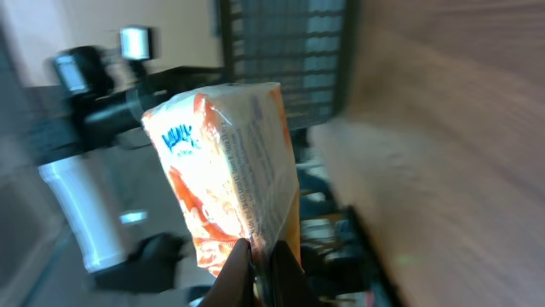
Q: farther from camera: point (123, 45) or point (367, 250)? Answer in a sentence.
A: It would be point (367, 250).
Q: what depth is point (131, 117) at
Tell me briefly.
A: Somewhere near 14.9 inches.
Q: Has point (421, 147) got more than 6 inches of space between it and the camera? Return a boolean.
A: True
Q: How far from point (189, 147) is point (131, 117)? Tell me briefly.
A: Best guess: 13.5 inches.
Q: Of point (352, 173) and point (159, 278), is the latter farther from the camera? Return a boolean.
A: False
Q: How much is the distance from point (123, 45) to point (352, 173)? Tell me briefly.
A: Close to 18.7 inches.
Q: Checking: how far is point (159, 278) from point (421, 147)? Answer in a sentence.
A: I'd say 16.9 inches.
